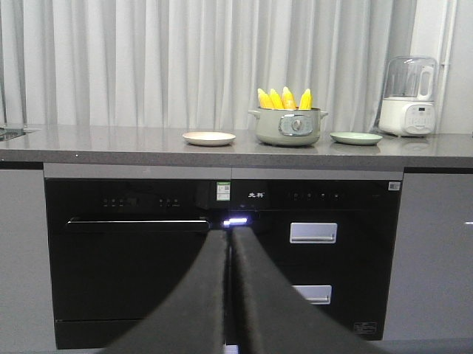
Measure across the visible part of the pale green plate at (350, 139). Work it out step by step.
Real size ≈ 18.3 cm
Opposite edges: (332, 139), (381, 139)
Size in the image = 381 - 332 = 49 px
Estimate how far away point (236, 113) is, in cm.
180.2
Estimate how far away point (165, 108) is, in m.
1.791
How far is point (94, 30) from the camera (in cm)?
165.9
